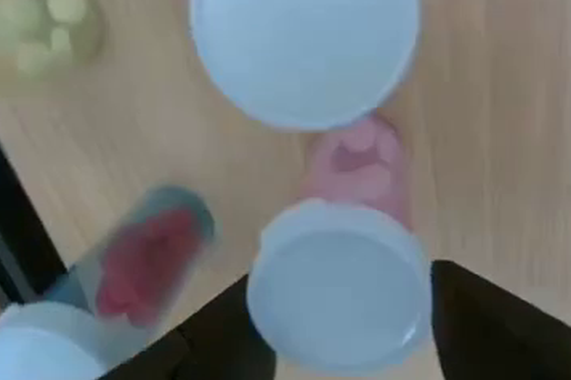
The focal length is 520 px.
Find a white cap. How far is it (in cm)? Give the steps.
Location: (305, 15)
Edges: (191, 16), (419, 16)
Apparent size = 419 - 191 = 228 px
Physical size ≈ 2.5 cm
Distance from the camera = focal length × physical size / apparent size = 520 × 2.5 / 228 = 5.7 cm
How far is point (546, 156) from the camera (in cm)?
12.2
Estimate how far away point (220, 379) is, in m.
0.062
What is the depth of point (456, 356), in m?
0.090
